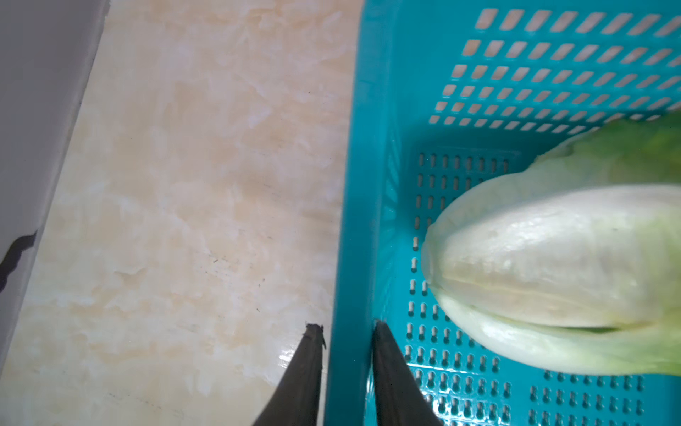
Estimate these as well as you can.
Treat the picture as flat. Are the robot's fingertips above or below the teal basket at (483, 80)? below
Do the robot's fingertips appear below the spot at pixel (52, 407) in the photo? no
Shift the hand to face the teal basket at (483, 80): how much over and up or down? right 7.5 cm; up 8.5 cm
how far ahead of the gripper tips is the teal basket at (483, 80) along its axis approximately 7.6 cm
